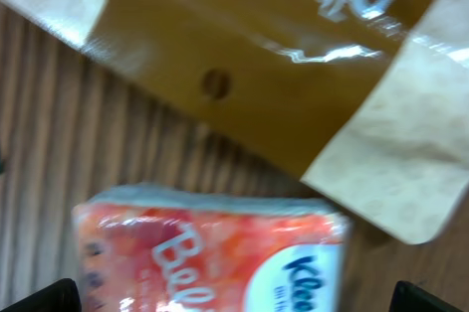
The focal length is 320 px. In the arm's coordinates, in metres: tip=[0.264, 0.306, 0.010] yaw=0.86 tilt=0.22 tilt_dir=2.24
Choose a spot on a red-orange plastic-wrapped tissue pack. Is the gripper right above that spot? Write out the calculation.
Red-orange plastic-wrapped tissue pack: at (212, 267)
Spot straight below the gripper: (234, 296)
Error right in the picture ≈ -0.005 m
Error up in the picture ≈ 0.012 m
Picture right, in the arm's axes = (cos(yaw), sin(yaw)) = (cos(0.86), sin(0.86)) = (0.652, 0.758)
Picture up, in the arm's axes = (-sin(yaw), cos(yaw)) = (-0.758, 0.652)
Move = error right × picture right + error up × picture up = -0.005 × (0.652, 0.758) + 0.012 × (-0.758, 0.652) = (-0.012, 0.004) m
Goal = tip + move = (0.264, 0.306) + (-0.012, 0.004) = (0.252, 0.310) m
Length of the move = √((-0.012)² + 0.004²) = 0.013 m
Lined up (within 0.02 m)? 0.013 < 0.02, so yes
